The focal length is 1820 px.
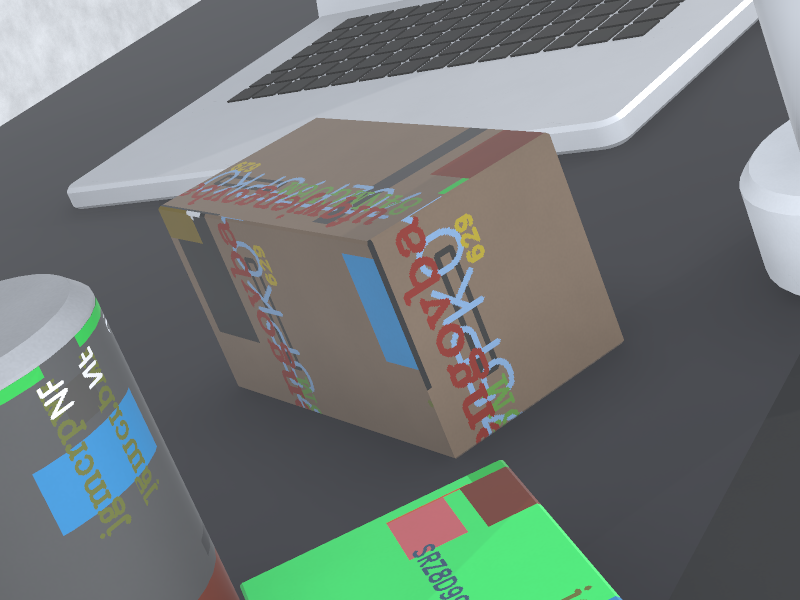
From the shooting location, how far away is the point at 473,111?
2.565 feet

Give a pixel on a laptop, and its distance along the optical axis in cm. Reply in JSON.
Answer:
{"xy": [438, 79], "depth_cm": 85.0}

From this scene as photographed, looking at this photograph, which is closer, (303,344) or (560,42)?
(303,344)

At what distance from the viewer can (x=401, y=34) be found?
95.4 centimetres

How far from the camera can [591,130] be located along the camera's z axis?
0.709 metres

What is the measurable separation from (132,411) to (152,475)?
0.051 ft

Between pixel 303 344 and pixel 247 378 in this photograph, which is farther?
pixel 247 378

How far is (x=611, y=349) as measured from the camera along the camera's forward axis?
545 millimetres

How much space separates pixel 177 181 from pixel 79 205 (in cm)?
7.8

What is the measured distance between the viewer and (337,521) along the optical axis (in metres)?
0.511

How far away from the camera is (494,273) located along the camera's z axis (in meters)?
0.518

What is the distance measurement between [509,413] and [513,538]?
12.1 centimetres

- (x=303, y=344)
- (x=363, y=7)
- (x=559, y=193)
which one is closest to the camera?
(x=559, y=193)

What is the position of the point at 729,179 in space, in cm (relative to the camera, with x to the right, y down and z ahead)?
(11.5, -4.2, 63.5)

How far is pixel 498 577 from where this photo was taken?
0.395 meters

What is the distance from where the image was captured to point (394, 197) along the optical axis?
520 millimetres

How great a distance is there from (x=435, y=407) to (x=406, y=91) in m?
0.363

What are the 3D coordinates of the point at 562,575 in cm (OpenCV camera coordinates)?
(3.5, 5.9, 38.6)
